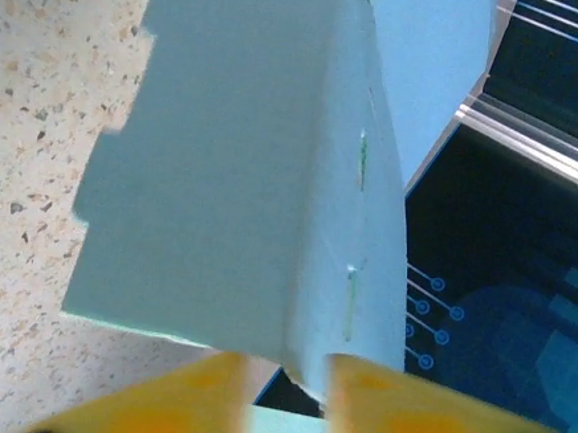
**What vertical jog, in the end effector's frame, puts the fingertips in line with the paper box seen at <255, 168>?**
Up 2.7 cm

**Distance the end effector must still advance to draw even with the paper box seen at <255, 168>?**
3.4 cm

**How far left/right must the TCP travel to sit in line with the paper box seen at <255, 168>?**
Left 0.7 cm

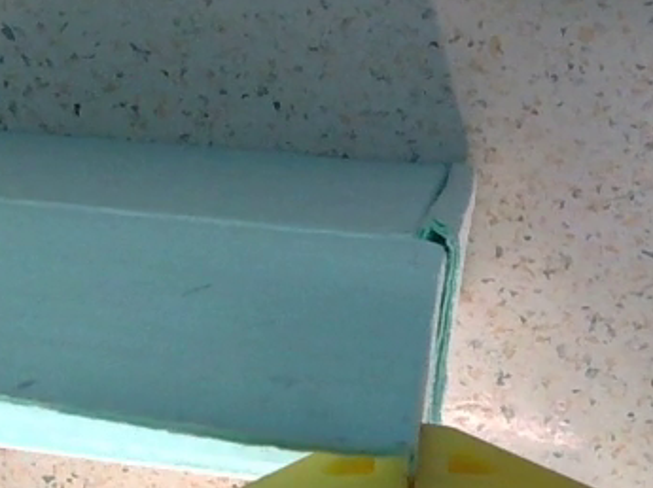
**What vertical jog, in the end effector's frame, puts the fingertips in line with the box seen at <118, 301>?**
Up 1.3 cm

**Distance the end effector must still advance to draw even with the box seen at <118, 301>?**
1.8 cm

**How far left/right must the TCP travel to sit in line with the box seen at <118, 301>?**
Left 4.1 cm

